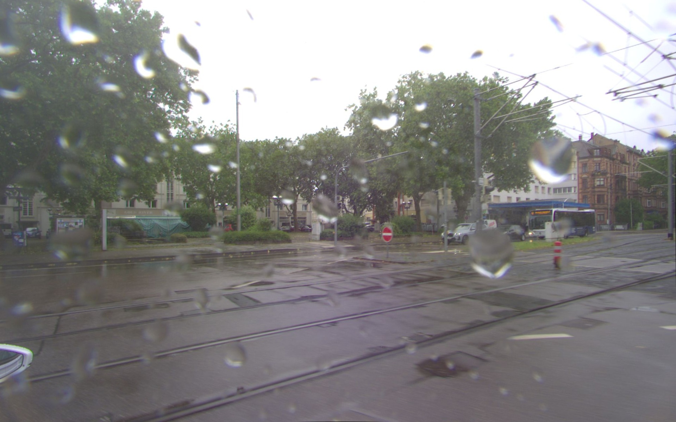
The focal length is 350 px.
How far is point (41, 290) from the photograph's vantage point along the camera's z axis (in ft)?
26.2

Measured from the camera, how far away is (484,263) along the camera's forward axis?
41.5 feet

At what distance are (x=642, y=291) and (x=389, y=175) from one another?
4120 cm

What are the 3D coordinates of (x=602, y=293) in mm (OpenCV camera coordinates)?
(5467, 1522, 7166)

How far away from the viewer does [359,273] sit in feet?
34.0

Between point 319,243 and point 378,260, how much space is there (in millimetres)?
14392

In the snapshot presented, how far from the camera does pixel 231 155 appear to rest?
51182 millimetres

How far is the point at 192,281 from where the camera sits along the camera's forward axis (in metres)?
8.89

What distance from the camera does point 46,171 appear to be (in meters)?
33.5

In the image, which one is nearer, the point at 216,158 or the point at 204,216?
the point at 204,216

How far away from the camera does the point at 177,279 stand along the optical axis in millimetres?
9576

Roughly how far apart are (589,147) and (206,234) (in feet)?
279

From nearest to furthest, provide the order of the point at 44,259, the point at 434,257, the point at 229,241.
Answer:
the point at 434,257 < the point at 44,259 < the point at 229,241

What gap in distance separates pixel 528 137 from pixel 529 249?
25.6 metres

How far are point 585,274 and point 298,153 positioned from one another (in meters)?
52.5

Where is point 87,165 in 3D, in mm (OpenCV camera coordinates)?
(-23104, -4571, 31856)

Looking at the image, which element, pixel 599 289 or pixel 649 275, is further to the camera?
pixel 649 275

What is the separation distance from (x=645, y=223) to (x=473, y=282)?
87837 mm

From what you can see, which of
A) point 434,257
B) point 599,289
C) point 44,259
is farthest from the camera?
point 44,259

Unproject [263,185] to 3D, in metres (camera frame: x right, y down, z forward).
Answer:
(-13.06, -5.32, 59.94)

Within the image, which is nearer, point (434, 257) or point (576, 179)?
point (434, 257)

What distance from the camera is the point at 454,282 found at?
848 centimetres

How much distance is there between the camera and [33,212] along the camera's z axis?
193 ft
